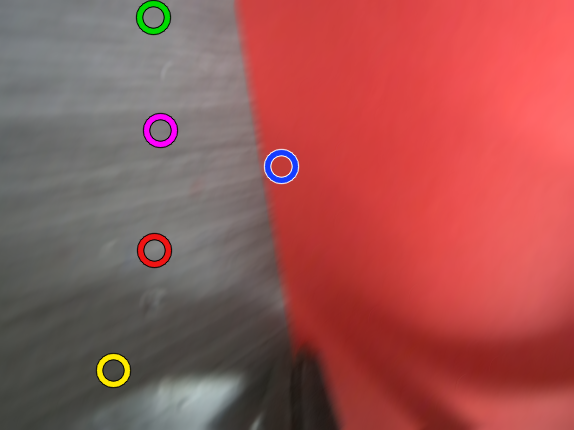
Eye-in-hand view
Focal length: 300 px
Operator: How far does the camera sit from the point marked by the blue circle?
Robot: 8.4 centimeters
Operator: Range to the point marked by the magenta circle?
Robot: 6.7 centimeters
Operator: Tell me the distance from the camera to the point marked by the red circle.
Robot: 6.9 centimeters
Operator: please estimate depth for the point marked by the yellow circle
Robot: 6.6 centimeters
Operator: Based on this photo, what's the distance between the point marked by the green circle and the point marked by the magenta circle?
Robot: 2.3 centimeters
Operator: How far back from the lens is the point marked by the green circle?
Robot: 6.4 centimeters
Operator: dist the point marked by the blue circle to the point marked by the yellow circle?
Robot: 5.9 centimeters
